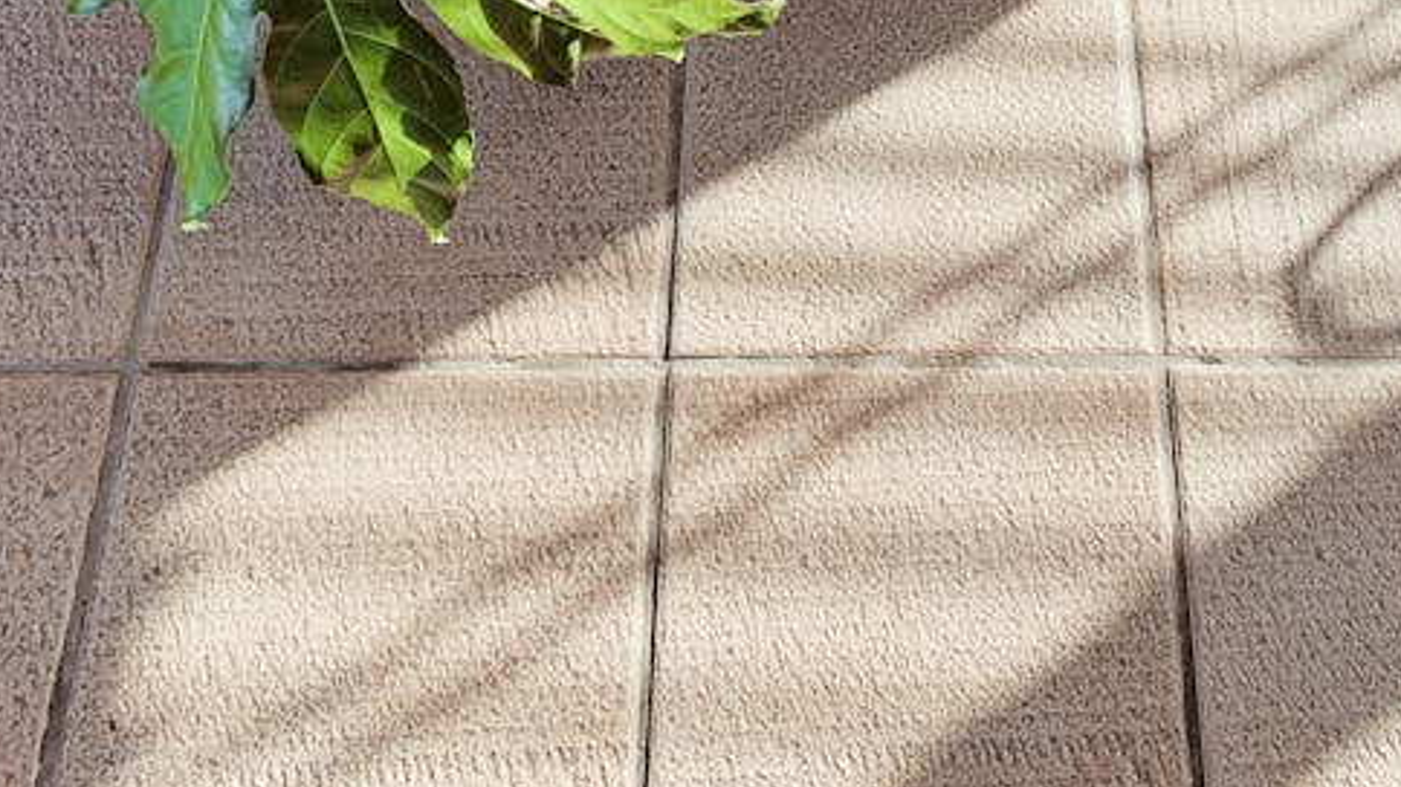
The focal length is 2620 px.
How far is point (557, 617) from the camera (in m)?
1.551
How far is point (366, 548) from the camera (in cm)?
156.0
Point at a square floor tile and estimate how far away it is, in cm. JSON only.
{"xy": [493, 261], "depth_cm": 164.2}
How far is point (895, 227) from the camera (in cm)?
168.4
